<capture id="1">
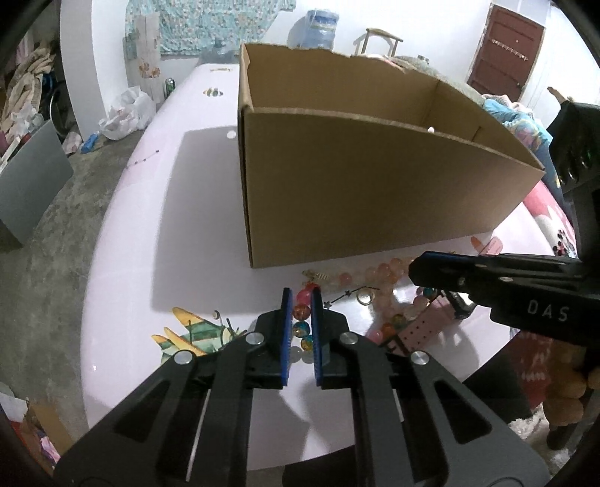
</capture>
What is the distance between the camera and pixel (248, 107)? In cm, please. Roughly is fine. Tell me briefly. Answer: Somewhere near 7cm.
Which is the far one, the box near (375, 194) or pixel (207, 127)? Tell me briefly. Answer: Pixel (207, 127), by depth.
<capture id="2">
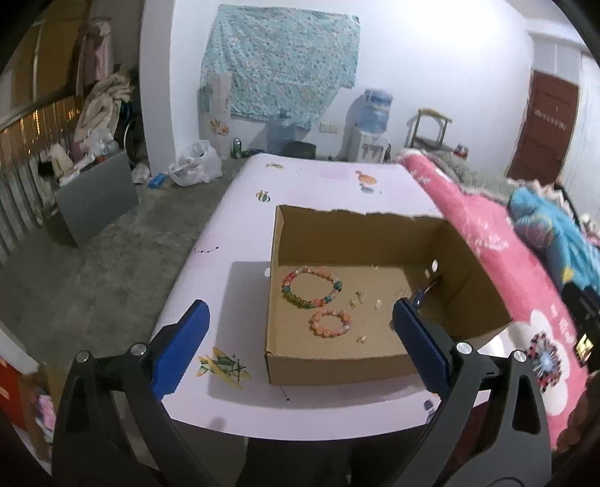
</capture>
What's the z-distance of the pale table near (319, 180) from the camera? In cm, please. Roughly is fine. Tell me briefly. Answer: The pale table near (319, 180) sits about 65cm away.
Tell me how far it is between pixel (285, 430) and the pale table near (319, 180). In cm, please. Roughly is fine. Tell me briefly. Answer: I get 60cm.
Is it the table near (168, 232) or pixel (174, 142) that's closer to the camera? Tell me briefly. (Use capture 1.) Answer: The table near (168, 232) is closer to the camera.
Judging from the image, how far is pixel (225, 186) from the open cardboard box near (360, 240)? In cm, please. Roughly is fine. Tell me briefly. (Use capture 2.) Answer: approx 140cm
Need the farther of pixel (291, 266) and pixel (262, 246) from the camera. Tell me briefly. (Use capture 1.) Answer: Pixel (291, 266) is further away.
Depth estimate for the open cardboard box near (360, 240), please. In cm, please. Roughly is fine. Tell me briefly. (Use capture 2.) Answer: That's 36cm.
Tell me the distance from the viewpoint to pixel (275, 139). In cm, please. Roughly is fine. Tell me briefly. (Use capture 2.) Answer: Somewhere near 185cm.
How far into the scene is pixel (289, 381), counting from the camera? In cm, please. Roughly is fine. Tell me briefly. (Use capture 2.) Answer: Maybe 22cm.
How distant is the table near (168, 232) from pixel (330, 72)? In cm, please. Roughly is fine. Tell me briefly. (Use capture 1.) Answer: Around 25cm.
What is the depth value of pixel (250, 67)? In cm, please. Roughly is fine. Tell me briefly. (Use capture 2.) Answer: Around 154cm.
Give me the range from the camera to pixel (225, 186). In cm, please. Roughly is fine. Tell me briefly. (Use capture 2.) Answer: That's 155cm.
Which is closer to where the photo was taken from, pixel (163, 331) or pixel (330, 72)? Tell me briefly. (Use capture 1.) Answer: Closer: pixel (163, 331)
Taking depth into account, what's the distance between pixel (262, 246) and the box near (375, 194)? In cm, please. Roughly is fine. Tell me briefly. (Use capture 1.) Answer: Looks like 7cm.
